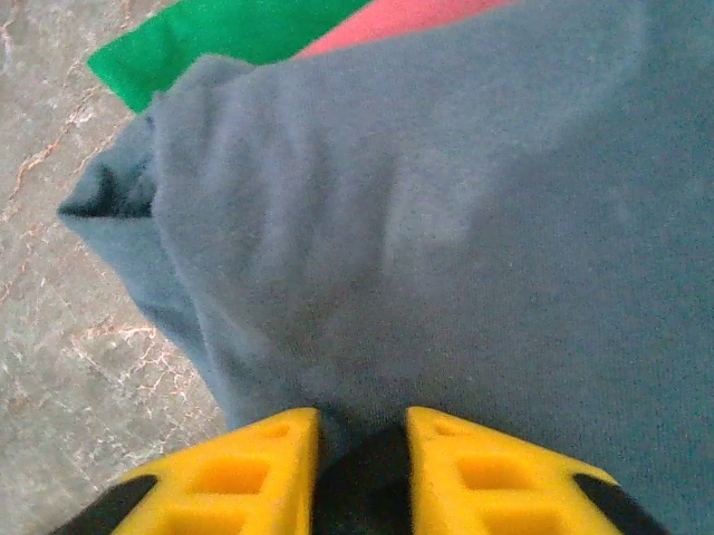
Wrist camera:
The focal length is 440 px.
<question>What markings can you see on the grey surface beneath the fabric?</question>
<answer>The grey surface has thin, irregular, light brownish lines that look like cracks or veins.</answer>
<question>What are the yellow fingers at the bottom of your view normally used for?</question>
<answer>They are normally used for gripping and picking up objects.</answer>
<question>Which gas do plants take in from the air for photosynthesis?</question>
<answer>Plants take in carbon dioxide for photosynthesis.</answer>
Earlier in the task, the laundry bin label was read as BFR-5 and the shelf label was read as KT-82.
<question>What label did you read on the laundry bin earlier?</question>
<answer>The laundry bin label was BFR-5.</answer>
<question>Between pixel x=374, y=202 and pixel x=28, y=298, which is further from where the shot was taken?</question>
<answer>Pixel x=28, y=298.</answer>
<question>Camera distance of the spot at x=223, y=33?</question>
<answer>11.0 centimeters.</answer>
<question>Depth reading at pixel x=257, y=40?</question>
<answer>11.0 centimeters.</answer>
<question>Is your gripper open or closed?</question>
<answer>Your gripper is slightly open, with a narrow gap between the yellow fingers.</answer>
